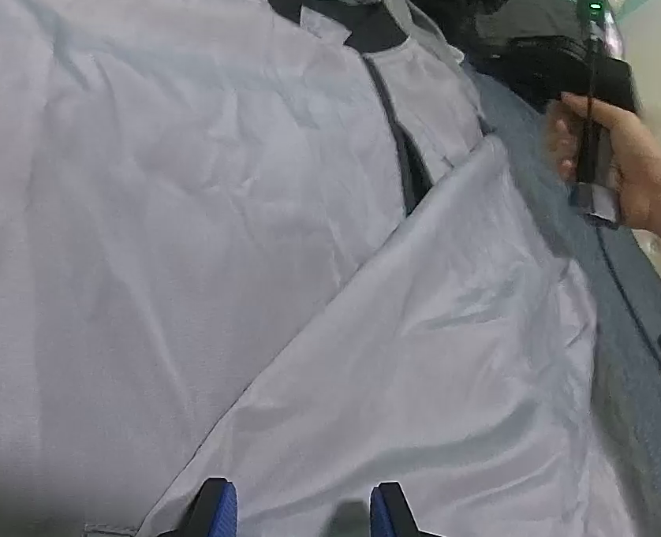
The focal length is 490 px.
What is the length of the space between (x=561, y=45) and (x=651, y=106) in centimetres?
106.6

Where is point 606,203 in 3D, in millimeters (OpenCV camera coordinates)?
(195, -54, 306)

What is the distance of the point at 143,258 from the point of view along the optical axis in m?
0.125

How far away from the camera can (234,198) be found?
0.163 metres

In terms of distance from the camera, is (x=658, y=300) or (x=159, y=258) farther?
(x=658, y=300)

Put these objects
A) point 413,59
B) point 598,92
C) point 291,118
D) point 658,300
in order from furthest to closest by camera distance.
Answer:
point 658,300
point 413,59
point 598,92
point 291,118

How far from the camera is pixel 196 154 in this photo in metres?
0.160

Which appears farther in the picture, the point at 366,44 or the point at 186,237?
the point at 366,44

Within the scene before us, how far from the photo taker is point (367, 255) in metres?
0.192

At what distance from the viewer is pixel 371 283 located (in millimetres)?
180

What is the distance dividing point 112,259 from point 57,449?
0.168ft

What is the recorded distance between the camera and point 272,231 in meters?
0.168

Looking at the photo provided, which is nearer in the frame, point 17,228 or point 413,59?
point 17,228

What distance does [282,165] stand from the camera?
188mm

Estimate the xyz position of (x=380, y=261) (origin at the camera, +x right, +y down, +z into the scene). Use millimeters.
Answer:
(19, -3, 188)

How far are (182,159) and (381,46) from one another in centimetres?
25.7

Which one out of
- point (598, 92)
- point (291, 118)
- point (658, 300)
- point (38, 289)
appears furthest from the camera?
point (658, 300)

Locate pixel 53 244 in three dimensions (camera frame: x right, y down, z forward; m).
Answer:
(-0.068, -0.009, 0.108)

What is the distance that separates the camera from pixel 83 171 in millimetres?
126

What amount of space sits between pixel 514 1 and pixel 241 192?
3.225 feet

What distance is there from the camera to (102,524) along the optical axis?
0.281ft

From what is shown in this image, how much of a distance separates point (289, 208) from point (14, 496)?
132 mm

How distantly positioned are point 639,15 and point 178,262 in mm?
1607
